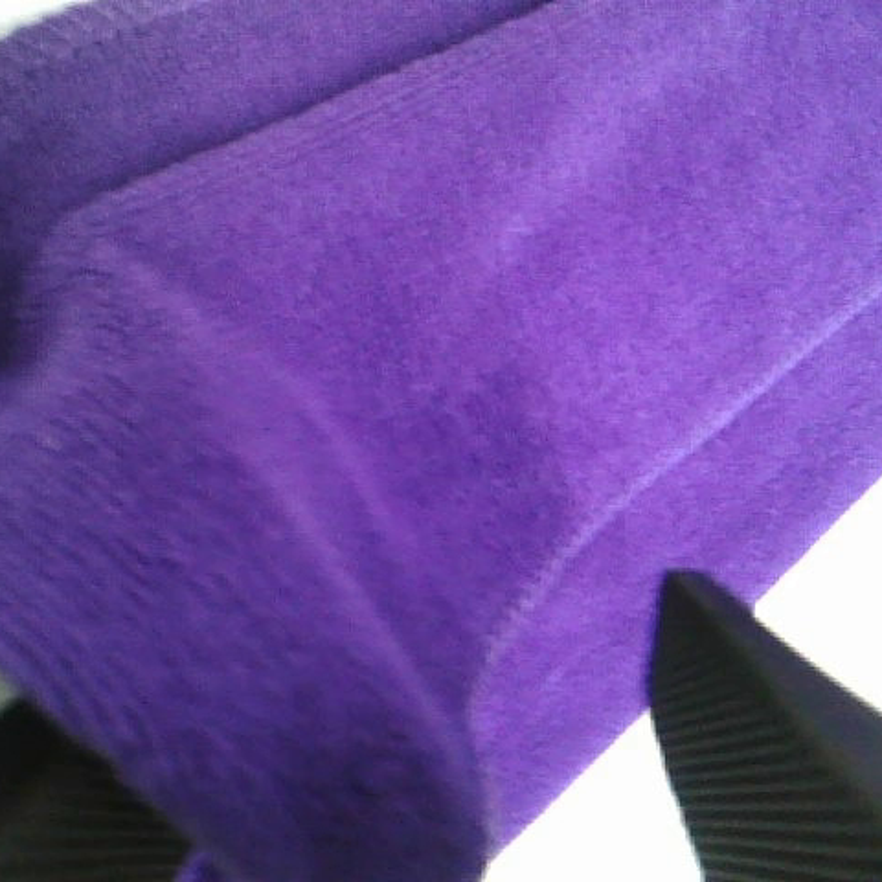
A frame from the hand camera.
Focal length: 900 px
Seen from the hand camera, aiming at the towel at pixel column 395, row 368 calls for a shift up.
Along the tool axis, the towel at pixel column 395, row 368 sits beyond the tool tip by 0.5 inches.
